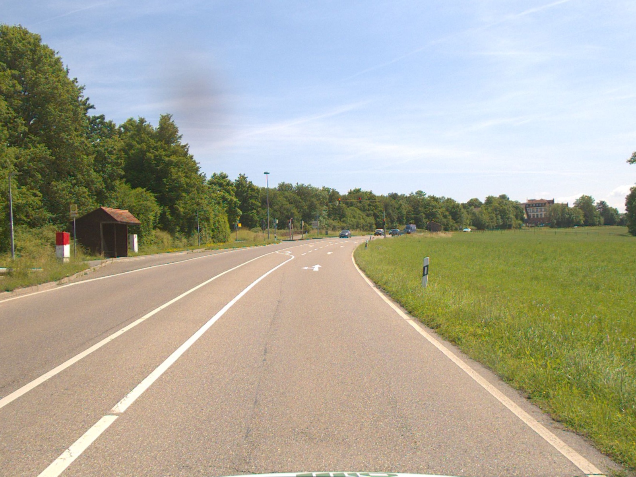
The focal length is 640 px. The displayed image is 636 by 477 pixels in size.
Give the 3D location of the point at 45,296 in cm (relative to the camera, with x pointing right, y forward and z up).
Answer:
(-643, 1509, -130)

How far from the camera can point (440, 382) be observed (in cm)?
663

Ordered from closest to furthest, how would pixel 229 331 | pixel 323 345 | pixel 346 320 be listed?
pixel 323 345
pixel 229 331
pixel 346 320

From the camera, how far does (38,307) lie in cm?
1304

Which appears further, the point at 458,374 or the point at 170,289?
the point at 170,289

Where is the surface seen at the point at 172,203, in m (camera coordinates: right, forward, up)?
(-14.14, 62.37, 3.22)

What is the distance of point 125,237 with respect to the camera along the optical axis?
147ft

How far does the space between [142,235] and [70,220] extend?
33.6 feet

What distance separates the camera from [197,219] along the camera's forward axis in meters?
69.2

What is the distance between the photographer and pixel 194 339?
922 centimetres

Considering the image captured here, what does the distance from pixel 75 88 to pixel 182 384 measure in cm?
3784

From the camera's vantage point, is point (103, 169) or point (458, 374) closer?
point (458, 374)

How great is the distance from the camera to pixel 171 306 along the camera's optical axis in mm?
13318

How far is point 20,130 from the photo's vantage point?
3622 cm

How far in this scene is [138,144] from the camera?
205 feet

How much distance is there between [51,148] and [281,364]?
38927 millimetres

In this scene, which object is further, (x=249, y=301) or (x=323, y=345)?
(x=249, y=301)

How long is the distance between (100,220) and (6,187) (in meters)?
10.1

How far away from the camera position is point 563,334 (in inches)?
305

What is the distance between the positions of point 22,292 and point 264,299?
627 cm

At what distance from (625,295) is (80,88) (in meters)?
36.4

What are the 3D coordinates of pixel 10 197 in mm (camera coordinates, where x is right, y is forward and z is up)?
(-14588, 30371, 1857)

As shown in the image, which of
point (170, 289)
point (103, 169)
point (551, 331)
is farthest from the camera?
point (103, 169)
